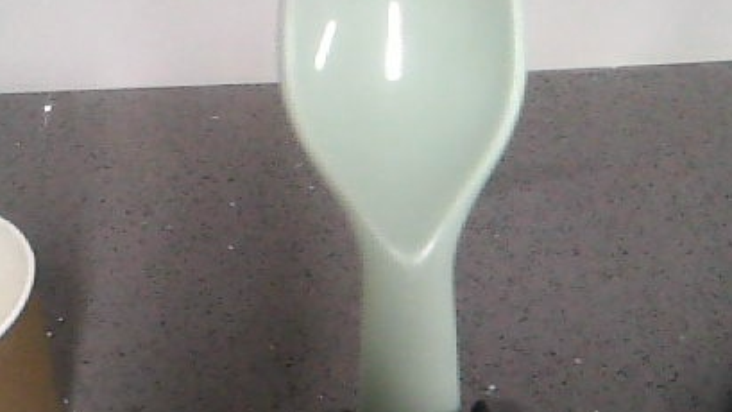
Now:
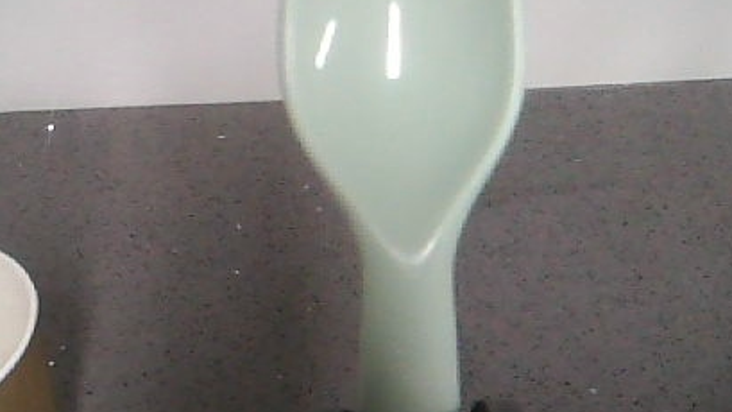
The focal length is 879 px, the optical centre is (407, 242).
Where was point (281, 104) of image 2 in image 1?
[277, 89]
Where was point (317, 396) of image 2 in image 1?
[308, 366]
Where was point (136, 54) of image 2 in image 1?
[132, 36]
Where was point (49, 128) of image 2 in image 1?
[46, 109]
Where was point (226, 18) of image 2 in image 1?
[219, 1]
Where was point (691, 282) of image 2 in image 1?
[675, 257]
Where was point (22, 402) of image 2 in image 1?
[20, 361]
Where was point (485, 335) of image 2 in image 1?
[473, 308]
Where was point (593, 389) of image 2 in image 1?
[577, 359]
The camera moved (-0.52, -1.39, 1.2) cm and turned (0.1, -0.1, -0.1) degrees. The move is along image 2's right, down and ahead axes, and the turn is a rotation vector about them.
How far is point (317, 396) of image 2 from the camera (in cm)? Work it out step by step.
In image 1: (308, 366)
Lens distortion: small
With the camera's turn undone = (308, 366) rotated by (-0.1, 0.1, 0.1) degrees = (309, 367)
Disparity in y = 367 - 396 = -29 px
Pixels from centre = 367 - 242 = 125 px
Depth = (focal length · move down - pixels from centre · move ahead) / disparity = (879 · (-1.39) - 125 · 1.2) / (-29) = (-1221.81 - 150) / (-29) = -1371.81 / (-29) = 47.3 cm
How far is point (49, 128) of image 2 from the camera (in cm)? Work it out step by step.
In image 1: (46, 109)
Lens distortion: small
With the camera's turn undone = (46, 109) rotated by (-0.1, 0.1, 0.1) degrees = (48, 110)
Disparity in y = 110 - 128 = -18 px
Pixels from centre = 110 - 242 = -132 px
Depth = (focal length · move down - pixels from centre · move ahead) / disparity = (879 · (-1.39) - (-132) · 1.2) / (-18) = (-1221.81 - (-158.4)) / (-18) = -1063.41 / (-18) = 59.1 cm
